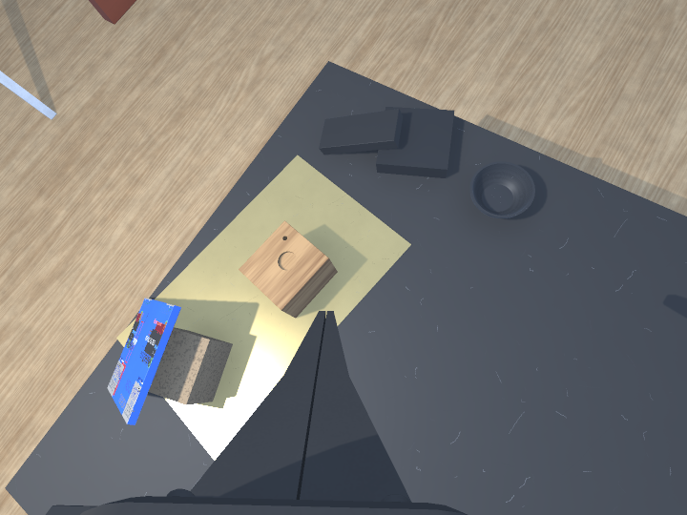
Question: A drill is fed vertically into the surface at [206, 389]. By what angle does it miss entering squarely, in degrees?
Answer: 90°

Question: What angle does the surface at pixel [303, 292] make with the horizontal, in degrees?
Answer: 89°

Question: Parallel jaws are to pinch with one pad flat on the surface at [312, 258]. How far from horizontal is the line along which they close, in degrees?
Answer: 90°

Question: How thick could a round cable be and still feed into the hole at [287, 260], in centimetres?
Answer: 2.4 centimetres

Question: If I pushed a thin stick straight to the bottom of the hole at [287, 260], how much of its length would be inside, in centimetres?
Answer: 0.4 centimetres

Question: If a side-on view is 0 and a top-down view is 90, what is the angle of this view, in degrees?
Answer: 71°

